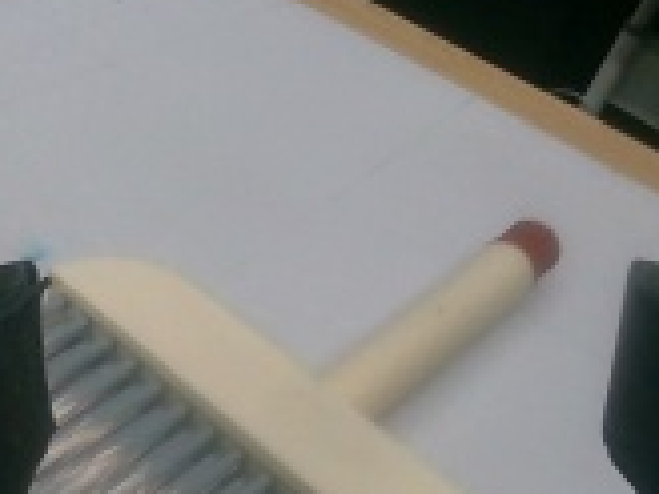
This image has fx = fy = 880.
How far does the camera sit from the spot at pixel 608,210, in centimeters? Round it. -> about 41 centimeters
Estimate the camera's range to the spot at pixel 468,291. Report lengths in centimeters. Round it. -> about 29 centimeters
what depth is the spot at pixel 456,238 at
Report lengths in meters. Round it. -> about 0.36 meters
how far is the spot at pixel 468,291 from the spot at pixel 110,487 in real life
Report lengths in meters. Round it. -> about 0.14 meters
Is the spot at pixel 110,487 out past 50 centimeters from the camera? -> no
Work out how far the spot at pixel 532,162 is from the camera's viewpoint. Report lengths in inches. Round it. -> about 17 inches
